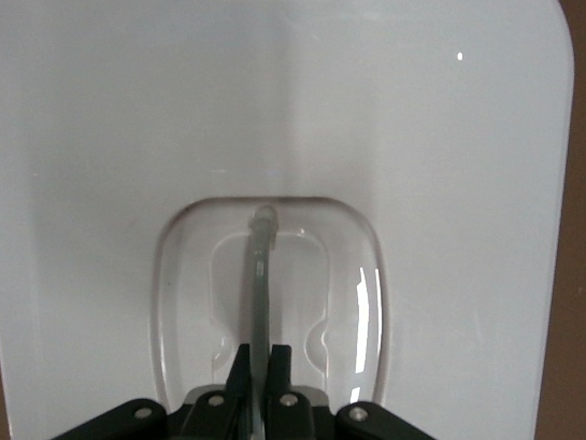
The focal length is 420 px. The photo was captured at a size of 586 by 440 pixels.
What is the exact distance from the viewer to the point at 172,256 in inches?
7.70

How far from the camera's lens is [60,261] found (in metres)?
0.192

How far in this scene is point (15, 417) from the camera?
0.683 ft

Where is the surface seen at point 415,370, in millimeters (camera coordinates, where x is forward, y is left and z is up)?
(203, -60, -74)

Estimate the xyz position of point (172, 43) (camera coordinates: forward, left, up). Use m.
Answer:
(0.177, 0.051, 0.075)

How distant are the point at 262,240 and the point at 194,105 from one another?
0.066 m

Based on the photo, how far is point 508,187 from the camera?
188mm

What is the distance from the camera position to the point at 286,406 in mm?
115

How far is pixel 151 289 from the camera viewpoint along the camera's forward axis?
19.7 cm

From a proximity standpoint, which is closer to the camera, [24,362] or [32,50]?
[32,50]

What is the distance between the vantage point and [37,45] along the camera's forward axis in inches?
6.83

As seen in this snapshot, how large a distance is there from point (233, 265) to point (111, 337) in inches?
2.77

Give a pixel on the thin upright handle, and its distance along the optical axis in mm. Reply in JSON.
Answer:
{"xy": [261, 275], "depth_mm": 179}

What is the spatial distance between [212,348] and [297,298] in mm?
48

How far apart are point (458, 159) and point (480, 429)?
137 mm

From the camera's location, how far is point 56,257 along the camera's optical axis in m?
0.191

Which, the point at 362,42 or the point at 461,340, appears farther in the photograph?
the point at 461,340
